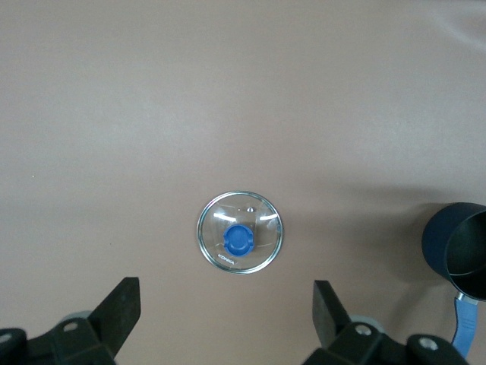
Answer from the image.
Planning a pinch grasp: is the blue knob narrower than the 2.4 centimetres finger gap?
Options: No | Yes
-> No
